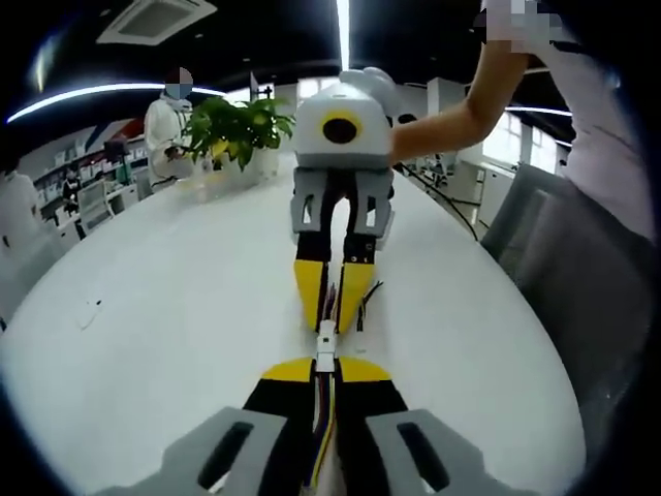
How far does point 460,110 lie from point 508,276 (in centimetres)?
27.8

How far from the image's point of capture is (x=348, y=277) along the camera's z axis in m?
0.149

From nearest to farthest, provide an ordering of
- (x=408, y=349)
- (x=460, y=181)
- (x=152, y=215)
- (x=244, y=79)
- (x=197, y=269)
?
(x=408, y=349), (x=197, y=269), (x=152, y=215), (x=460, y=181), (x=244, y=79)

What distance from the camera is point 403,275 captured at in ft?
0.798

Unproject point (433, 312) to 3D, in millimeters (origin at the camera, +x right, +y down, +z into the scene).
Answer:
(102, 56, 191)

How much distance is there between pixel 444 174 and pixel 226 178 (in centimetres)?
350.3

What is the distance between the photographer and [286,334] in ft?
0.572

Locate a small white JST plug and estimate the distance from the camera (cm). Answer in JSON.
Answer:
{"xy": [325, 340], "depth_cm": 13.1}

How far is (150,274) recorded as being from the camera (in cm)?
24.2

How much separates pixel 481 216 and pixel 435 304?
120.74 inches

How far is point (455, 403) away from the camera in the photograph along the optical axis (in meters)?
0.109

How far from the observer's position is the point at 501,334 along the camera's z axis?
15.4 cm

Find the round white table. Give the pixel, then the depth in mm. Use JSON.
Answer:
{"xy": [155, 300], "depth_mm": 198}

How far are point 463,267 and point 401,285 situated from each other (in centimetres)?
10.7

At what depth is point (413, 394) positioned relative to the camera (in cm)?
12.3

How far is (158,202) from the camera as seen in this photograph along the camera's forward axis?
633 millimetres

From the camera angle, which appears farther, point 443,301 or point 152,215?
point 152,215

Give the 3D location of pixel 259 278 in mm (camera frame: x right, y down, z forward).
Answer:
(-80, 27, 242)

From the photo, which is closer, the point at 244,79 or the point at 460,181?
the point at 460,181
